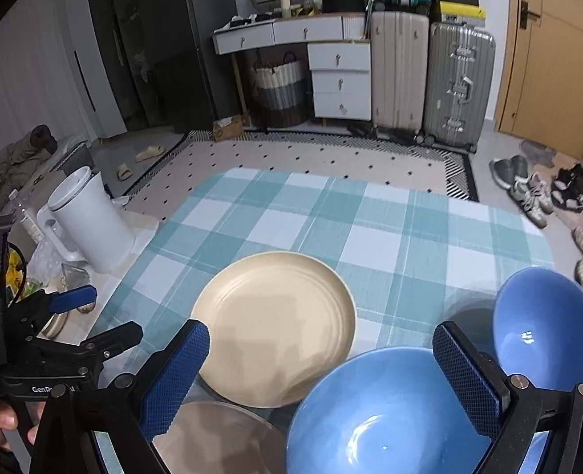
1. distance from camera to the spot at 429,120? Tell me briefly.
About 1.42 m.
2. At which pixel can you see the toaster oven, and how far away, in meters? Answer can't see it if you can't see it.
can't see it
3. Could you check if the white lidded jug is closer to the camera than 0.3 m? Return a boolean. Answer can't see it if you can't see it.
False
